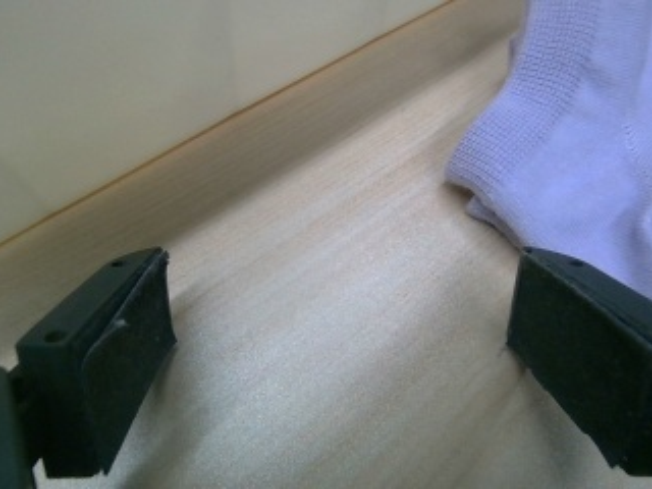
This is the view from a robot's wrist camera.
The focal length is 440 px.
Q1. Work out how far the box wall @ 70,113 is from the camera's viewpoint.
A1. 9.6 centimetres.

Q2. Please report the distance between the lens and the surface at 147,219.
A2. 11.6 centimetres.

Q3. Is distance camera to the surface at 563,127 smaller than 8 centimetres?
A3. Nope.

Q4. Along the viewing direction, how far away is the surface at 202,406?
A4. 9.5 centimetres.

